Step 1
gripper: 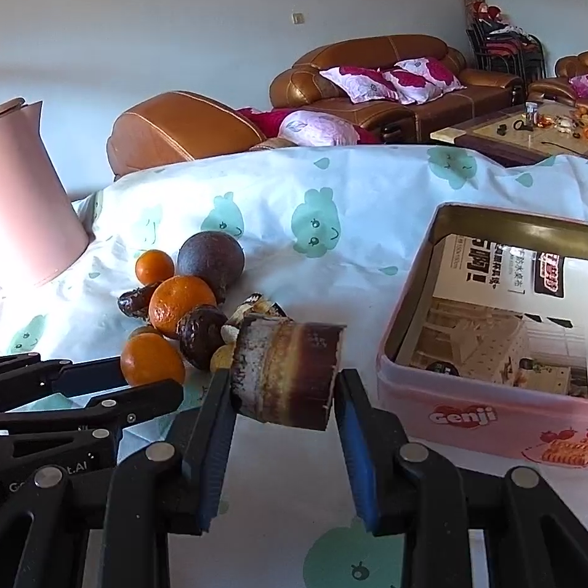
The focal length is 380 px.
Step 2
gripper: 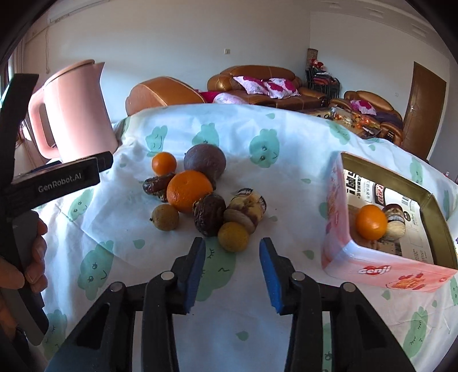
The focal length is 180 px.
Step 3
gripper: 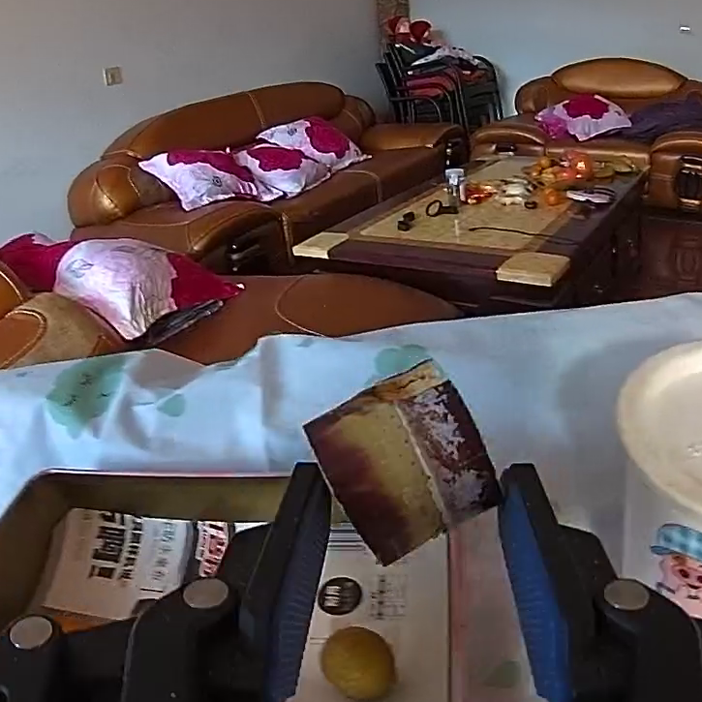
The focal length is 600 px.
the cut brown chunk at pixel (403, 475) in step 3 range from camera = 11 cm
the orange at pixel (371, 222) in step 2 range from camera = 13 cm
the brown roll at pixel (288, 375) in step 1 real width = 3 cm
